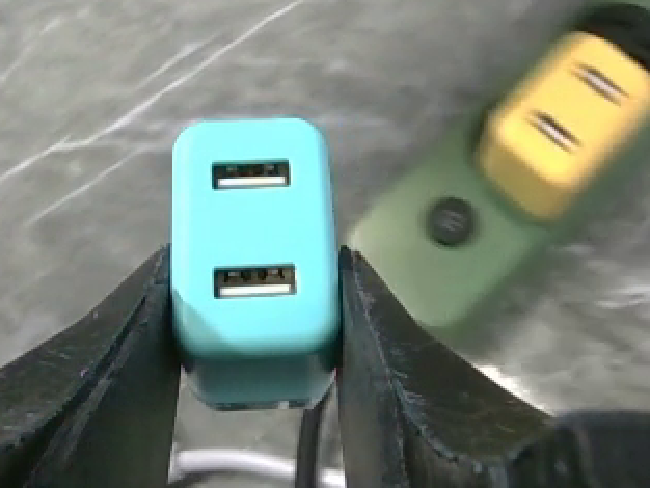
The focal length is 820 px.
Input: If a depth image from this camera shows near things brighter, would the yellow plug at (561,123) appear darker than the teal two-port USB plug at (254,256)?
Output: yes
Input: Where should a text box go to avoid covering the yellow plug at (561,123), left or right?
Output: left
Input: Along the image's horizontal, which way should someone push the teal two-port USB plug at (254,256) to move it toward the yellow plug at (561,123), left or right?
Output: right
